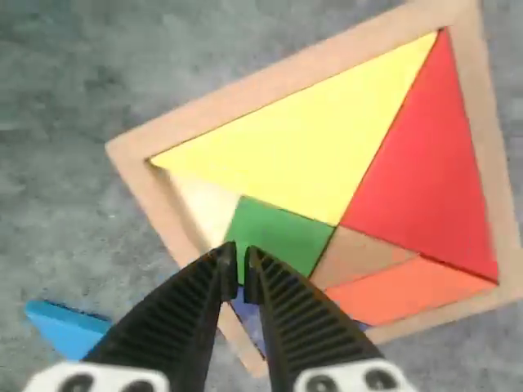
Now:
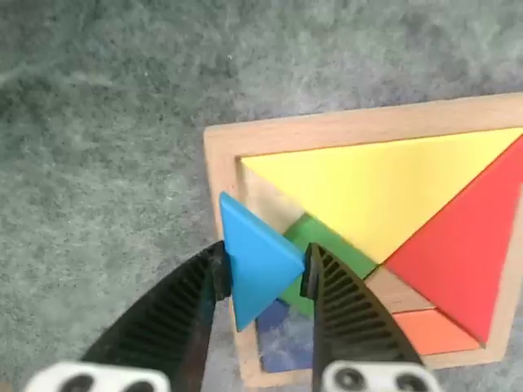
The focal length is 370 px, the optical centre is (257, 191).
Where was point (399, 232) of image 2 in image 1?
[343, 185]
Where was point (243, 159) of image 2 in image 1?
[153, 159]
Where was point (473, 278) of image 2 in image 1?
[451, 211]
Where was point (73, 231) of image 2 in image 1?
[43, 270]
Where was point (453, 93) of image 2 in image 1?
[351, 20]
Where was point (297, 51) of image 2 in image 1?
[168, 35]
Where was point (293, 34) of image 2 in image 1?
[158, 20]
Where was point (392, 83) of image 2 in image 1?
[278, 33]
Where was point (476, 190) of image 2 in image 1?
[411, 116]
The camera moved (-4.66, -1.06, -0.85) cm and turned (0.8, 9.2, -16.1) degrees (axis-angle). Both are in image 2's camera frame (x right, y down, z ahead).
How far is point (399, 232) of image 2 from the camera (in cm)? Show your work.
In image 1: (343, 185)
Lens distortion: small
With the camera's turn undone = (343, 185) rotated by (-0.8, -9.2, 16.1) degrees = (281, 206)
Parallax in x = 281 − 399 = -118 px
Pixels from centre = 281 − 257 = 24 px
Depth = (focal length × move right − pixels from centre × move ahead) / parallax = (370 × (-4.66) − 24 × (-0.85)) / (-118) = (-1724.2 − (-20.4)) / (-118) = -1703.8 / (-118) = 14.4 cm
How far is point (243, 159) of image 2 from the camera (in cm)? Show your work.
In image 1: (153, 159)
Lens distortion: small
With the camera's turn undone = (153, 159) rotated by (-0.8, -9.2, 16.1) degrees = (100, 125)
Parallax in x = 100 − 243 = -143 px
Pixels from centre = 100 − 257 = -157 px
Depth = (focal length × move right − pixels from centre × move ahead) / parallax = (370 × (-4.66) − (-157) × (-0.85)) / (-143) = (-1724.2 − 133.45) / (-143) = -1857.65 / (-143) = 13.0 cm
